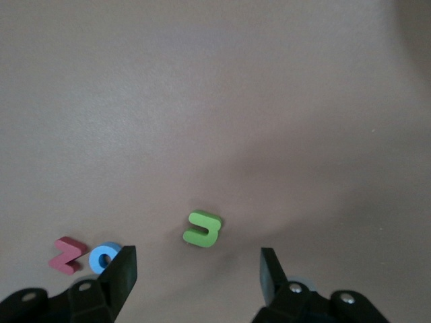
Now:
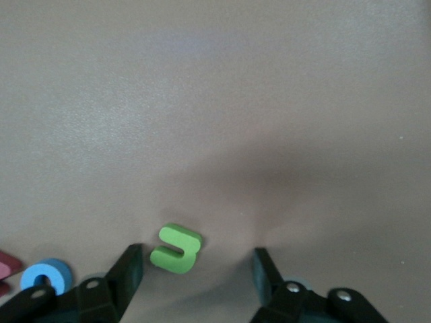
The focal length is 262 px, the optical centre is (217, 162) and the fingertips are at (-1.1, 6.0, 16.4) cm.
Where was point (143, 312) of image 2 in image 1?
[179, 279]
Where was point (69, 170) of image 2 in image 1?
[116, 174]
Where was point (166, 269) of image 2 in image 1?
[196, 244]
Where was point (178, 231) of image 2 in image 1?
[203, 215]
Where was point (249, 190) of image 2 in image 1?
[255, 181]
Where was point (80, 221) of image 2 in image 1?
[128, 213]
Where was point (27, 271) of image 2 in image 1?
[93, 252]
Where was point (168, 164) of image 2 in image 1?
[191, 164]
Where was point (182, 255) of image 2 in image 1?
[207, 233]
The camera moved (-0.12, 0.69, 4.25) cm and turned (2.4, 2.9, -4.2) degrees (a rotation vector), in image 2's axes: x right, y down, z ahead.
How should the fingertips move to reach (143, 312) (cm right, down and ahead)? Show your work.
In image 1: (179, 279)
Lens distortion: small
With the camera's turn undone = (179, 279) rotated by (-2.4, -2.9, 4.2) degrees = (155, 290)
Shift in y = 290 - 312 = -22 px
Pixels from centre = 290 - 162 = 128 px
Depth = (focal length * move down - pixels from centre * move ahead) / shift = (262 * 0.69 - 128 * 4.25) / (-22) = (180.78 - 544) / (-22) = -363.22 / (-22) = 16.5 cm
Right of the camera ~ -4.7 cm
Down from the camera ~ 9.6 cm
From the fingertips = (right, down, depth) - fingertips = (-4.7, 9.6, 16.5) - (-1.1, 6.0, 16.4) = (-3.6, 3.6, 0.1) cm
Is that point where the fingertips would close? no
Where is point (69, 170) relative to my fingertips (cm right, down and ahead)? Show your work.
In image 1: (116, 174)
Lens distortion: small
With the camera's turn undone = (116, 174) rotated by (-2.4, -2.9, 4.2) degrees = (99, 177)
Shift in x = 99 - 69 = 30 px
Pixels from centre = 99 - 217 = -118 px
Depth = (focal length * move right - pixels from centre * move ahead) / shift = (262 * (-0.12) - (-118) * 4.25) / 30 = (-31.44 - (-501.5)) / 30 = 470.06 / 30 = 15.7 cm
Right of the camera = (x - centre x) * depth / focal length = (69 - 217) * 15.7 / 262 = -8.9 cm
Down from the camera = (y - centre y) * depth / focal length = (170 - 162) * 15.7 / 262 = 0.5 cm
From the fingertips = (right, down, depth) - fingertips = (-8.9, 0.5, 15.7) - (-1.1, 6.0, 16.4) = (-7.8, -5.5, -0.7) cm
Is that point where the fingertips would close? no
